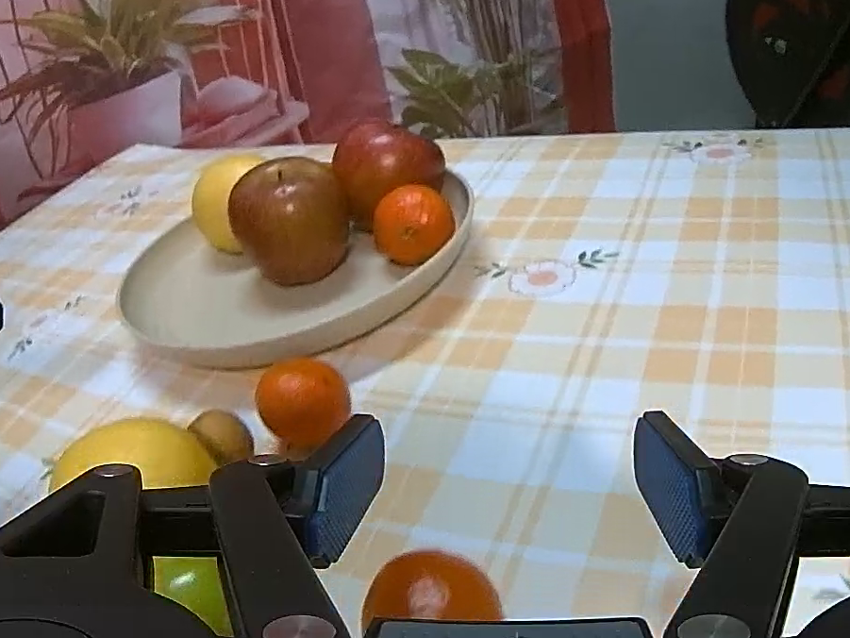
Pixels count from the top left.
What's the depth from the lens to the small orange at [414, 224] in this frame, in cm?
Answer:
33.3 centimeters.
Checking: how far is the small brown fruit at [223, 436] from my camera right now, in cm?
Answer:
23.1 centimeters.
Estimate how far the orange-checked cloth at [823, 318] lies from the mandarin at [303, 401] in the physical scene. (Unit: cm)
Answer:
20.2 centimeters.
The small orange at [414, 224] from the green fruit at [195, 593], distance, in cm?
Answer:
21.4 centimeters.
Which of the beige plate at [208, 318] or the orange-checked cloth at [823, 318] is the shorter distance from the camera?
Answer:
The orange-checked cloth.
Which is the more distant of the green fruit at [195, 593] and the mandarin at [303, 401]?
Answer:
The mandarin.
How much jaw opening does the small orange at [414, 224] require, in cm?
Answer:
4.1 centimeters.
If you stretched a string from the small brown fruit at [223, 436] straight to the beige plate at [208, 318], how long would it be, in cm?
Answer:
12.5 centimeters.
